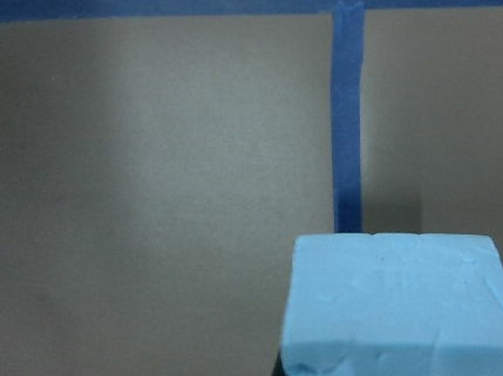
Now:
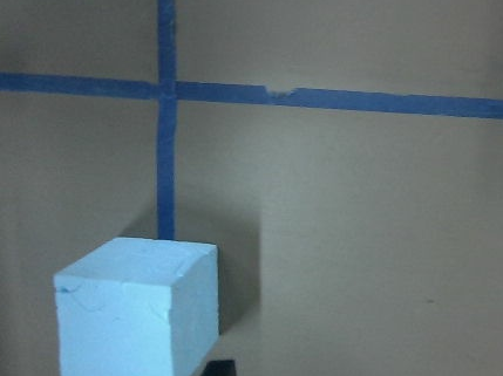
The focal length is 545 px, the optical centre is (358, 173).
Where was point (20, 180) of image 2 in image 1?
[105, 167]
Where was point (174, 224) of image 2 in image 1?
[361, 217]
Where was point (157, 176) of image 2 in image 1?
[331, 142]
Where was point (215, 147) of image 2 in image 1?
[429, 86]
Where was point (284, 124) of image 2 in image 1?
out of view
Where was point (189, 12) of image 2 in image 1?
out of view
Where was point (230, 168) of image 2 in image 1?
[454, 119]
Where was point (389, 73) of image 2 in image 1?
out of view
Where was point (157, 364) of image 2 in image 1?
out of view
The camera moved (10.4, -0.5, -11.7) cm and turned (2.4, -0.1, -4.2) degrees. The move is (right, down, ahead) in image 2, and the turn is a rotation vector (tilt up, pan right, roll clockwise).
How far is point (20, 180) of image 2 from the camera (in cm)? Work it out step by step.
Match in image 1: (105, 167)
Lens distortion: small
Corrected for the turn = (105, 167) rotated by (-2.4, 0.1, 4.2) degrees = (107, 171)
Disparity in x = 107 - 20 = 87 px
Pixels from centre = 107 - 358 = -251 px
Depth = (focal length · move right - pixels from centre · move ahead) / disparity = (545 · 10.4 - (-251) · (-11.7)) / 87 = (5668 - 2936.7) / 87 = 2731.3 / 87 = 31.4 cm
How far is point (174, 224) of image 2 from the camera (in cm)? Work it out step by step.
Match in image 1: (361, 217)
Lens distortion: small
Corrected for the turn = (361, 217) rotated by (-2.4, 0.1, 4.2) degrees = (358, 240)
Disparity in x = 358 - 174 = 184 px
Pixels from centre = 358 - 358 = 0 px
Depth = (focal length · move right - pixels from centre · move ahead) / disparity = (545 · 10.4 - 0 · (-11.7)) / 184 = (5668 - 0) / 184 = 5668 / 184 = 30.8 cm
